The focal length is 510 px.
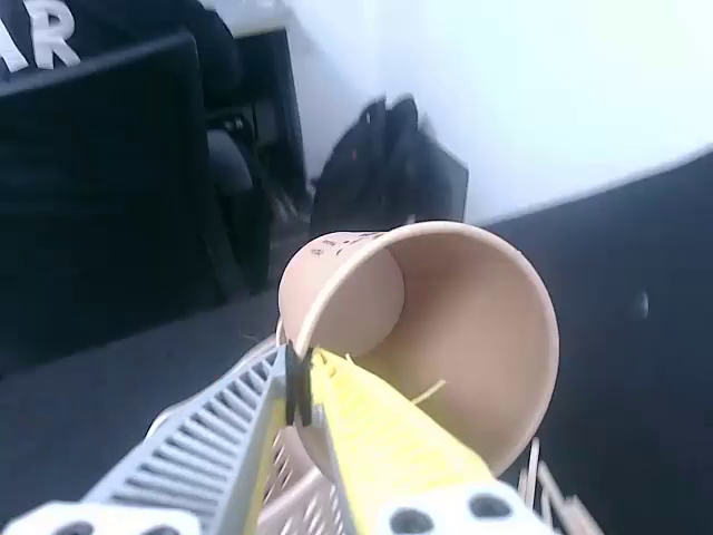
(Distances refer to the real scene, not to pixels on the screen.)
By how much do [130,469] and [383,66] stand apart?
137.7cm

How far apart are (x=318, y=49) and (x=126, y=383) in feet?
3.460

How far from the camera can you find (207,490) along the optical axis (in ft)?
0.260

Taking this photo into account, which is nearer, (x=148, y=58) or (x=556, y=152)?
(x=148, y=58)

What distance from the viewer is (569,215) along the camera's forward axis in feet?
1.926

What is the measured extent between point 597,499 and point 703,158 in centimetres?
42.7

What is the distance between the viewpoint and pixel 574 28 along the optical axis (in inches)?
29.41

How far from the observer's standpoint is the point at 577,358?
1.525 feet

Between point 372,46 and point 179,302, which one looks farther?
point 372,46

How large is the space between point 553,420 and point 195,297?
1.855ft

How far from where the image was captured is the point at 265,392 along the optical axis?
10.6cm

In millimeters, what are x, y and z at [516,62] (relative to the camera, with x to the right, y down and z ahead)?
(299, -343, 884)

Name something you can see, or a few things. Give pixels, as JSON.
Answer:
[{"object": "cup", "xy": [456, 323]}]

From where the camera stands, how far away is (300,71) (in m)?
1.310

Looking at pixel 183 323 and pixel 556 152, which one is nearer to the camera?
pixel 183 323

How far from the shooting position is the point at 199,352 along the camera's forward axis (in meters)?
0.507

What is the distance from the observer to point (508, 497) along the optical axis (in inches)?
2.96

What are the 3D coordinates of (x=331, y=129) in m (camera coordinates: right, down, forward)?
(-0.035, -0.369, 1.430)
